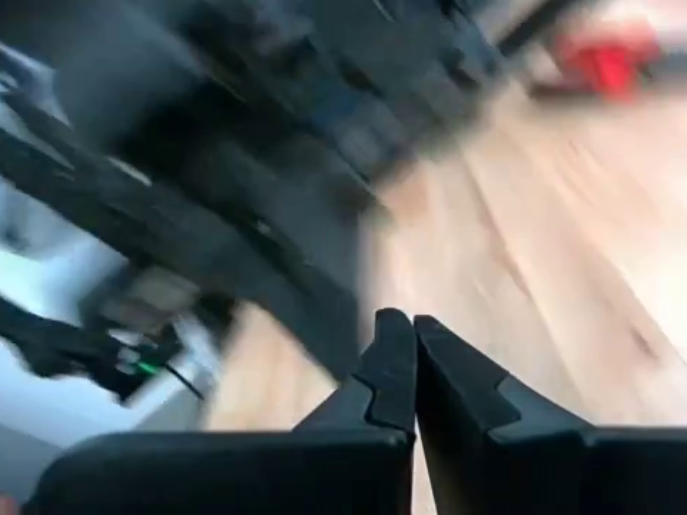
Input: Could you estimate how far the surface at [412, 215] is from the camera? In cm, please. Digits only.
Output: 40.8
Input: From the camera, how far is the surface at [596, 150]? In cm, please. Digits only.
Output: 27.9
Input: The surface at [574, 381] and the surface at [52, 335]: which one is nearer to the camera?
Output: surface at [574, 381]
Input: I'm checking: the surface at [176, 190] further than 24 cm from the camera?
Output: no
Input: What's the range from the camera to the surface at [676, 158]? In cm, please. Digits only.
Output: 22.9
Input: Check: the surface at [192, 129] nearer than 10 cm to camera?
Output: no
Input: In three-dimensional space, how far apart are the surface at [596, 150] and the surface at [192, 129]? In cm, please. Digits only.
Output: 24.1
